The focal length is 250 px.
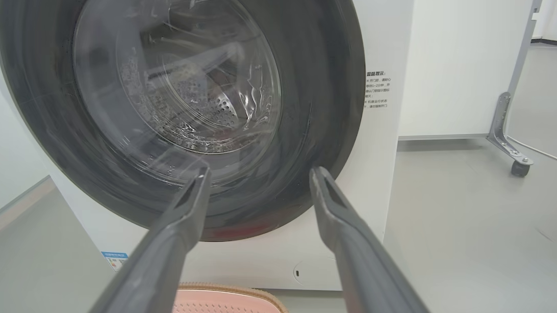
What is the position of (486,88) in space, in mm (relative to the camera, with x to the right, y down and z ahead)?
(735, -239, 910)

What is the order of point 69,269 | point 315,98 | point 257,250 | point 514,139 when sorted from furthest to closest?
point 514,139
point 69,269
point 257,250
point 315,98

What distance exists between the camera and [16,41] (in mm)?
308

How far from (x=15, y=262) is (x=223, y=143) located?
91.1 cm

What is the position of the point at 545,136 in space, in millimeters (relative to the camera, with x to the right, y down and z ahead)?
(1076, -82, 1014)

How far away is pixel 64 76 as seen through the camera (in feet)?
1.137

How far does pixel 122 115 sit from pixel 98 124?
0.127ft

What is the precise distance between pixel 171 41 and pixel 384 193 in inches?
15.32

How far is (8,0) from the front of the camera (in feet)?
0.916

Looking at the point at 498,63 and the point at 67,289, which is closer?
the point at 67,289

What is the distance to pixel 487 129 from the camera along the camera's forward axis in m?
0.982

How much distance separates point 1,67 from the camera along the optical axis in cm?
32.6

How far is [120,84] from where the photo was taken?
0.383 m

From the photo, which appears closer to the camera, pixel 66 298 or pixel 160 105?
pixel 160 105

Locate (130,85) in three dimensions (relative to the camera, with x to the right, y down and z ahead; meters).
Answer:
(-0.230, -0.111, 0.387)

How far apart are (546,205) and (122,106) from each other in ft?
3.660

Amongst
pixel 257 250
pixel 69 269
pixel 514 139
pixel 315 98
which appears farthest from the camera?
pixel 514 139

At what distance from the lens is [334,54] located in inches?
11.10

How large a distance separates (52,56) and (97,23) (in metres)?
0.082

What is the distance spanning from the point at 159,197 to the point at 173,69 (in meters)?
0.203

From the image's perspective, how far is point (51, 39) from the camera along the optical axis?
1.034ft

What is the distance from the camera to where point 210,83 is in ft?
1.254
